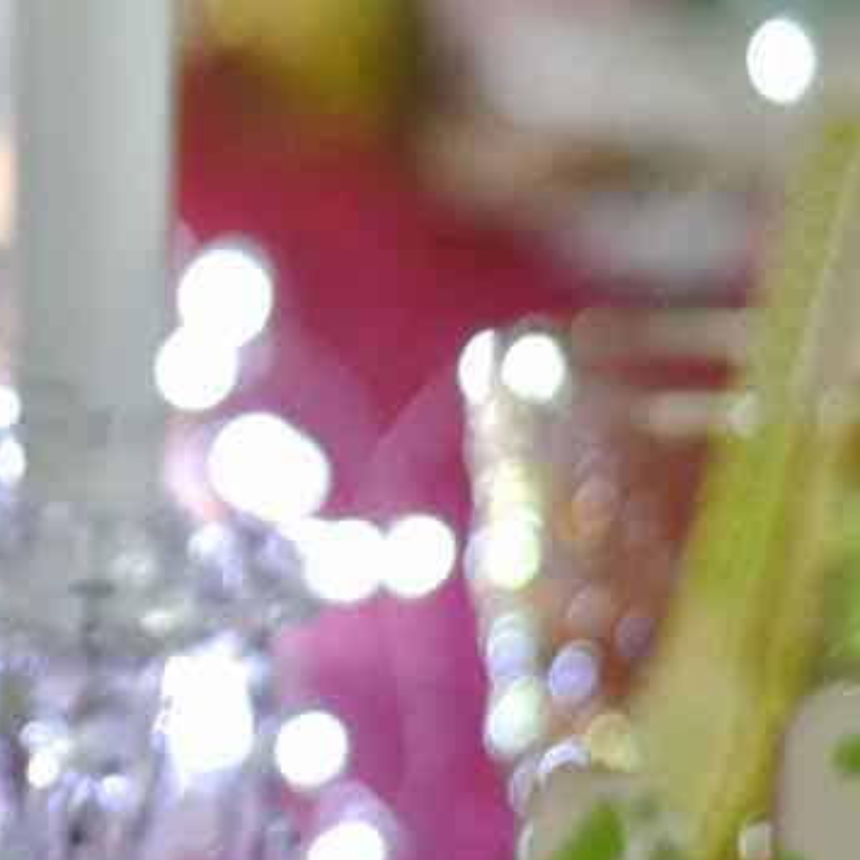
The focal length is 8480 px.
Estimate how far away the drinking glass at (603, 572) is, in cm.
163.0
